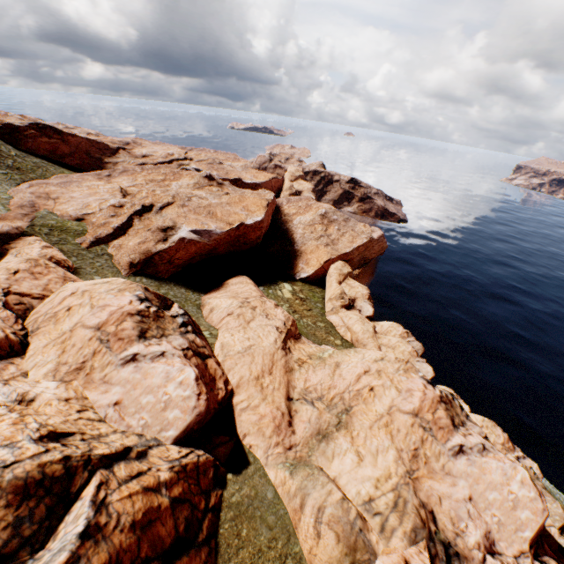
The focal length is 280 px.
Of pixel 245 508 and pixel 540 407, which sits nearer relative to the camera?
pixel 245 508

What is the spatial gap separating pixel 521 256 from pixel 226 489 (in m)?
93.2

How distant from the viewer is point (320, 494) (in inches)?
696

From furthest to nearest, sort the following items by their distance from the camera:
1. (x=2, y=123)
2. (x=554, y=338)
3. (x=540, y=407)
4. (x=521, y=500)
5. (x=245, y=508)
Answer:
(x=2, y=123) → (x=554, y=338) → (x=540, y=407) → (x=521, y=500) → (x=245, y=508)

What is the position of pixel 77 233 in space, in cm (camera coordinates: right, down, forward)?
(-2663, -624, 3666)

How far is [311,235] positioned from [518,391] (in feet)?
134

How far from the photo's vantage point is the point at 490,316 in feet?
168

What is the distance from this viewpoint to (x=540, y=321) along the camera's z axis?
171 ft

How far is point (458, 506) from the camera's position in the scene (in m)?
19.5

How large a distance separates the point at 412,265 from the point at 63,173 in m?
75.0

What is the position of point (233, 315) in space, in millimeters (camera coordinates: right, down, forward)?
(-5272, 3627, 30953)

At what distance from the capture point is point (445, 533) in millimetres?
18297

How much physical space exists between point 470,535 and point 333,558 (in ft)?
32.7

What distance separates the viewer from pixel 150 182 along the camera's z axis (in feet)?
189

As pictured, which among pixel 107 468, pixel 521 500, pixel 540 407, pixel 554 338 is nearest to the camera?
pixel 107 468

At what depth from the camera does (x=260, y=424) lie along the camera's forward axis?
71.3 ft

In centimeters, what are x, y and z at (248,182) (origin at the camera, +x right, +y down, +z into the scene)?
(-888, -2595, 7381)

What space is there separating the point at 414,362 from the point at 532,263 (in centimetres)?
6456

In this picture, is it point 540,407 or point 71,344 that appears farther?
point 540,407

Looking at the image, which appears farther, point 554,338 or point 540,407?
point 554,338

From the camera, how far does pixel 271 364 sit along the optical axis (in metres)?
26.4

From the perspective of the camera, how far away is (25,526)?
1020 cm

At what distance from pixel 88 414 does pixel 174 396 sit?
4908 mm
